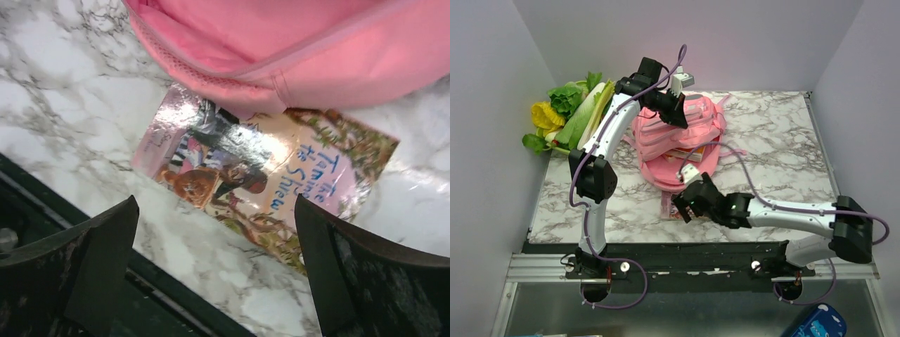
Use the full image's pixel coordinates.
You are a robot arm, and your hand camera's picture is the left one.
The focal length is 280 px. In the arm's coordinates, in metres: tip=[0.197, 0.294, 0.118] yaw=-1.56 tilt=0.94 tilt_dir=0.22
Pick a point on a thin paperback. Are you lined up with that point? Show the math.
Thin paperback: pixel (281, 176)
Going straight down, the gripper lands at: (249, 195)
Gap right in the image ≈ 0.027 m
Gap up in the image ≈ 0.017 m
Image right, in the arm's axes = (cos(yaw), sin(yaw)) = (cos(-1.56), sin(-1.56)) = (0.011, -1.000)
Image up, in the arm's axes = (-sin(yaw), cos(yaw)) = (1.000, 0.011)
Move = gap right * image right + gap up * image up = 0.027 * (0.011, -1.000) + 0.017 * (1.000, 0.011) = (0.017, -0.027) m
Goal = tip + move = (0.197, 0.294) + (0.017, -0.027) = (0.214, 0.267) m
Distance to move = sqrt(0.017^2 + (-0.027)^2) = 0.032 m
Lined up (within 0.02 m)? 0.032 >= 0.02, so no
